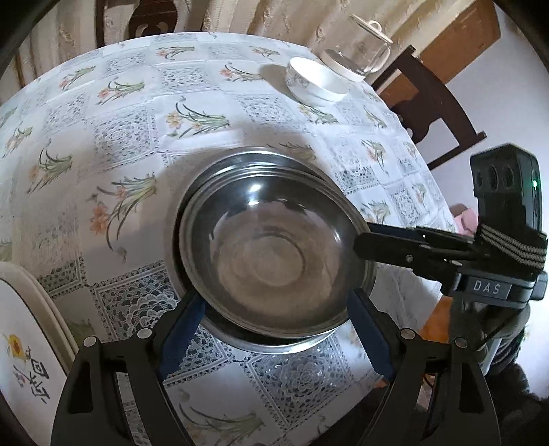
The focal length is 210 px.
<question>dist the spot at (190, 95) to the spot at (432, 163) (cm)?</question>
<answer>~74.7cm</answer>
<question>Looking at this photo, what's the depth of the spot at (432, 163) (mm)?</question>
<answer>~561mm</answer>
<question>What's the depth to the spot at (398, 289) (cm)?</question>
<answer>~25.8cm</answer>
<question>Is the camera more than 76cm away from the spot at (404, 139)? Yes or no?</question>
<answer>no</answer>
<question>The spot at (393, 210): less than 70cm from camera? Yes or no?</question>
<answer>yes</answer>
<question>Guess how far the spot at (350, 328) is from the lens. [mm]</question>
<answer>~207mm</answer>
